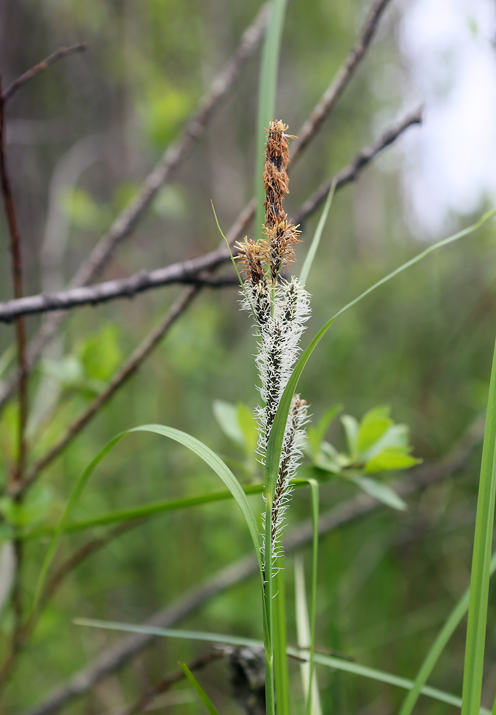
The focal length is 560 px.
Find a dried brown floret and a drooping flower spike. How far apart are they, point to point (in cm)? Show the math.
Dried brown floret: pixel (276, 172), depth ≈ 12.4 cm
Drooping flower spike: pixel (277, 321), depth ≈ 13.0 cm
Offset across the image ≈ 3.3 cm
Depth offset = 13.0 - 12.4 = 0.6 cm
Straight-line distance = √(offset across the image² + depth offset²) = √(3.3² + 0.6²) = 3.4 cm
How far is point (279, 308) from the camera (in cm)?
13.2
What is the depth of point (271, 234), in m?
0.124
